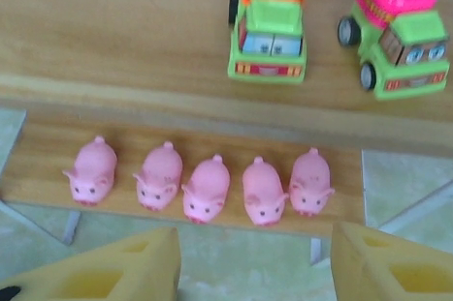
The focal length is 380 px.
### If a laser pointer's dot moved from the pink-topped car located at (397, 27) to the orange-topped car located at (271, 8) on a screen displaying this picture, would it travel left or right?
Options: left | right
left

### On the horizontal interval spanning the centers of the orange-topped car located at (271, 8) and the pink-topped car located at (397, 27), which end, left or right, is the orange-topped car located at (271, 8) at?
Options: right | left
left

